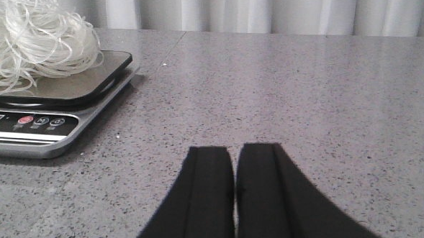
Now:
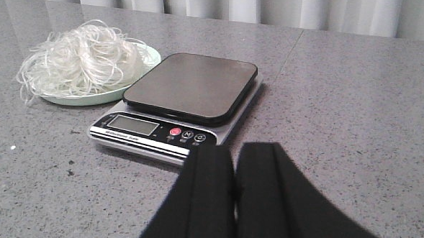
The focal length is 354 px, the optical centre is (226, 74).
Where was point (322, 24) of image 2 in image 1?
[203, 27]
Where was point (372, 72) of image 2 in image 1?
[250, 59]
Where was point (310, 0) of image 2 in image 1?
[189, 3]
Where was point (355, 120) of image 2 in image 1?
[234, 95]
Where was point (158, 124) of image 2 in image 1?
[2, 116]
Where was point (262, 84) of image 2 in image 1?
[140, 76]
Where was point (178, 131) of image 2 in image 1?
[30, 118]
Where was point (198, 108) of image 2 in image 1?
[56, 92]
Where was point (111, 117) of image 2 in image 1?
out of view
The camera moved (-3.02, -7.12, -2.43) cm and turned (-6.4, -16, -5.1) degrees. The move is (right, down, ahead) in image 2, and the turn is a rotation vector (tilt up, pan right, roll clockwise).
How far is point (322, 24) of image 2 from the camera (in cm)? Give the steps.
Match in image 1: (203, 27)
Lens distortion: small
Without the rotation = (203, 27) rotated by (6.4, 16, 5.1) degrees = (310, -13)
Shift in y = -13 - 24 = -37 px
Pixels from centre = -13 - 74 = -87 px
Depth = (focal length * move down - pixels from centre * move ahead) / shift = (354 * (-7.12) - (-87) * (-2.43)) / (-37) = (-2520.48 - 211.41) / (-37) = -2731.89 / (-37) = 73.8 cm
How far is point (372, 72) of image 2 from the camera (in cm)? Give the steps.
Match in image 1: (250, 59)
Lens distortion: small
Without the rotation = (250, 59) rotated by (6.4, 16, 5.1) degrees = (358, 24)
Shift in y = 24 - 72 = -48 px
Pixels from centre = 24 - 74 = -50 px
Depth = (focal length * move down - pixels from centre * move ahead) / shift = (354 * (-7.12) - (-50) * (-2.43)) / (-48) = (-2520.48 - 121.5) / (-48) = -2641.98 / (-48) = 55.0 cm
